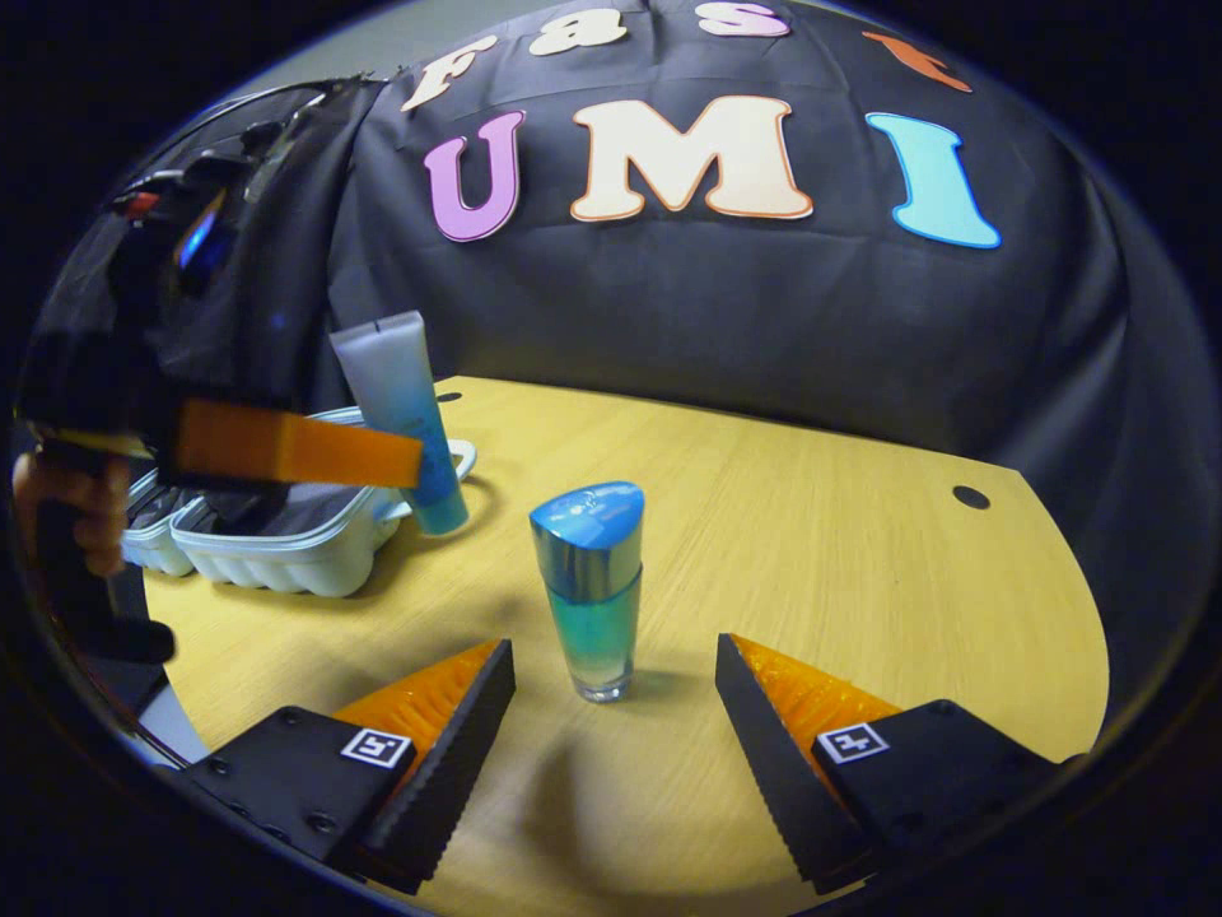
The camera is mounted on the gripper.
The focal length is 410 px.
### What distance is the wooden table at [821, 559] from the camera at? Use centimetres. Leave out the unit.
30.5

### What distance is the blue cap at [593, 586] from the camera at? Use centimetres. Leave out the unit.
14.7

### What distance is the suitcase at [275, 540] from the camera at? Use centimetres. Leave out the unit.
21.2

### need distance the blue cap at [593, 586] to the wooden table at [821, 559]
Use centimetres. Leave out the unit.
24.2

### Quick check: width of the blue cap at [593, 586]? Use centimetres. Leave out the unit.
3.9

